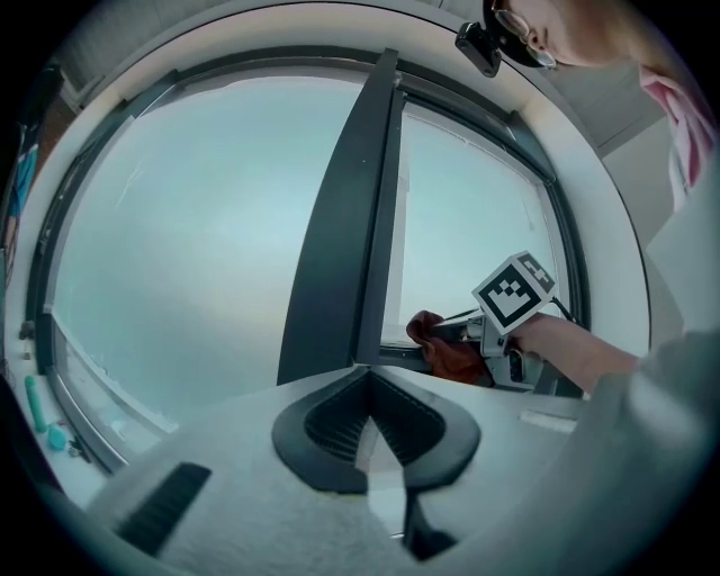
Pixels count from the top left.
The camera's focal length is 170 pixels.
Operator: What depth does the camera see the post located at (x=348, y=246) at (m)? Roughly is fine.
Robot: Approximately 0.20 m
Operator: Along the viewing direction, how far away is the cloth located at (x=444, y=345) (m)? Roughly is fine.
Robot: Approximately 0.23 m
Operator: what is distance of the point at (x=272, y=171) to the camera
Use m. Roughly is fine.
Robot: Approximately 0.31 m
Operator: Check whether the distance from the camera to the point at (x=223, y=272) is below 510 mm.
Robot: Yes
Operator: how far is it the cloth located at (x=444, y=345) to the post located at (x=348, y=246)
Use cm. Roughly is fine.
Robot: Approximately 20 cm
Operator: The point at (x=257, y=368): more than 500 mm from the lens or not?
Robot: No
